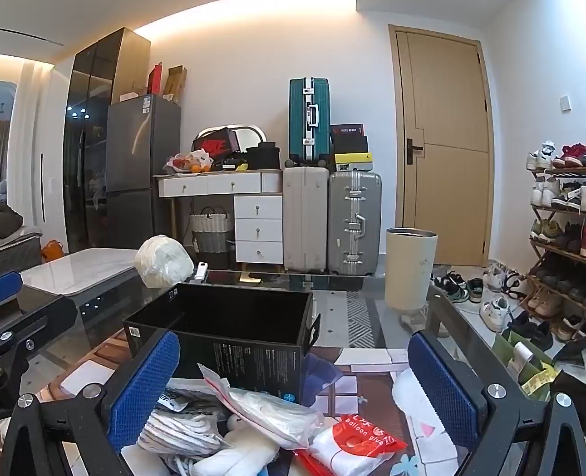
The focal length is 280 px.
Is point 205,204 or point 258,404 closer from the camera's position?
point 258,404

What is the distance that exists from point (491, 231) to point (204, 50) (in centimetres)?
308.9

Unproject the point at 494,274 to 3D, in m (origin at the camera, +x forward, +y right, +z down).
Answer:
(1.546, 1.390, 0.231)

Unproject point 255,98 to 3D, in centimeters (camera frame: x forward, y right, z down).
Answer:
(214.8, -31.8, -119.2)

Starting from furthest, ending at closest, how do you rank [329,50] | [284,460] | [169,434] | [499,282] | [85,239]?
[85,239], [329,50], [499,282], [284,460], [169,434]

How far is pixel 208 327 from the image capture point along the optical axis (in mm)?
325

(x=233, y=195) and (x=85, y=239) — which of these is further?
(x=85, y=239)

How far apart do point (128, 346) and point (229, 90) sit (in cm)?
238.5

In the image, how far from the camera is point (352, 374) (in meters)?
0.27

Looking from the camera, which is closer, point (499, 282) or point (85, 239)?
point (499, 282)

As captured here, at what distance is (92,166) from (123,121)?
611 mm

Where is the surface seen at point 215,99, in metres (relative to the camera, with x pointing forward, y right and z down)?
(2.201, -0.686, -1.240)

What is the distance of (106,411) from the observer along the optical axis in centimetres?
5.0

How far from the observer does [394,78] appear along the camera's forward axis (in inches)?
75.87

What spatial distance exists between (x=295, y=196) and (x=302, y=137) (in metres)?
0.40

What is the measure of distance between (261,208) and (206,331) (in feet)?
5.14

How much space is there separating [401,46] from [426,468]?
8.653 ft

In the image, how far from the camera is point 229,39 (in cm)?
206.5

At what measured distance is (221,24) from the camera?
2.04 metres

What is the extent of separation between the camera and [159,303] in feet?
0.95

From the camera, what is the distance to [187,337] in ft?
0.70

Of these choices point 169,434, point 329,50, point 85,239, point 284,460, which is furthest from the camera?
point 85,239

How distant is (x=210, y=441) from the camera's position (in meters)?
0.12
